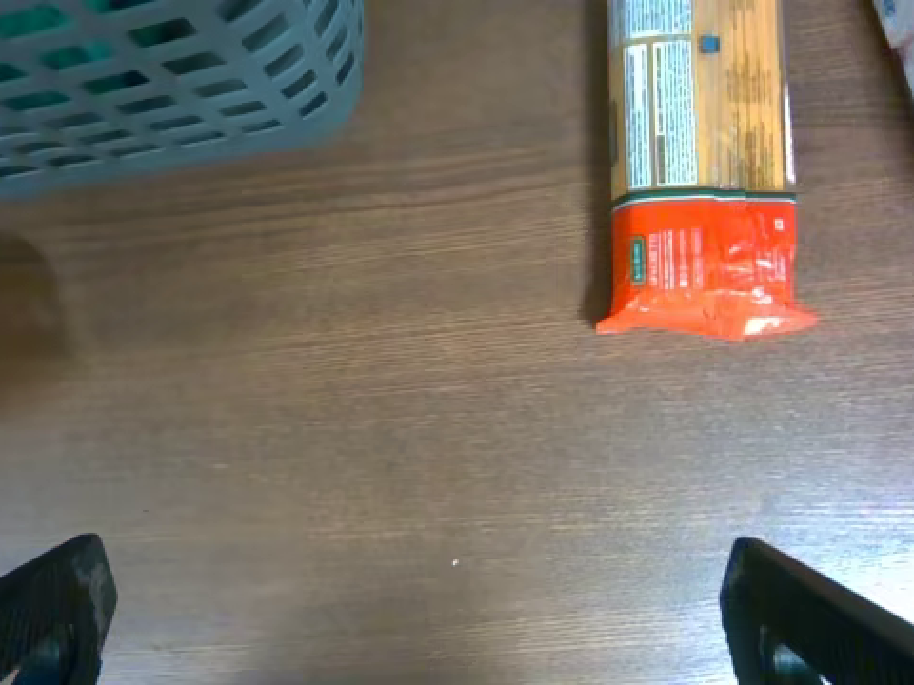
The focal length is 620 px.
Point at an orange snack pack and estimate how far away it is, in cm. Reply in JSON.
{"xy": [701, 177], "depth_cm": 29.5}
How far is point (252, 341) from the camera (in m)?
0.36
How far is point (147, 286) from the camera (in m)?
0.37
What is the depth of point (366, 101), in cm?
36.3
